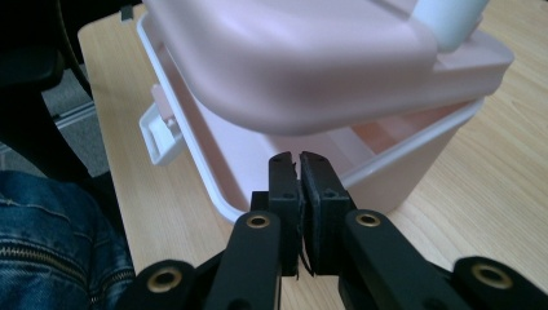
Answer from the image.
- What's the depth to point (527,175) (millimetres)?
- roughly 254 mm
- What distance separates the lid located at (304,58) from point (518,96) (millimetres)?
- roughly 345 mm
- Quick one: the lid located at (304,58) nearer the lens than point (432,242)? Yes or no?
- yes
- Which one is farther, camera-wise: point (122,158) or point (87,35)?
- point (87,35)
- What's the distance to point (518,96) from the camera position (millimetres)?
- roughly 305 mm
- What is the distance between the camera and point (416,246) (millimetres)?
- roughly 230 mm
